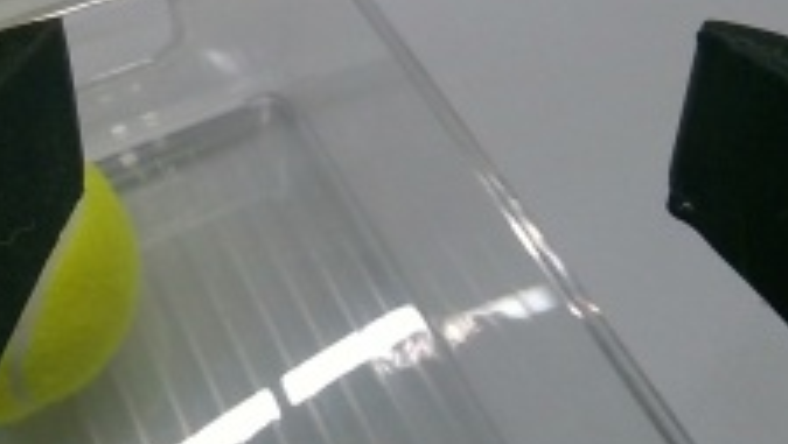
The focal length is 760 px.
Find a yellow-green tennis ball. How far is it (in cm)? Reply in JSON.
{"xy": [78, 312], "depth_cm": 15.9}
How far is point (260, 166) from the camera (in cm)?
23.9
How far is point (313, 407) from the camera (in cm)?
19.8
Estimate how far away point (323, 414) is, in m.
0.196
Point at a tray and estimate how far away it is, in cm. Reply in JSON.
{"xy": [372, 389], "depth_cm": 20.1}
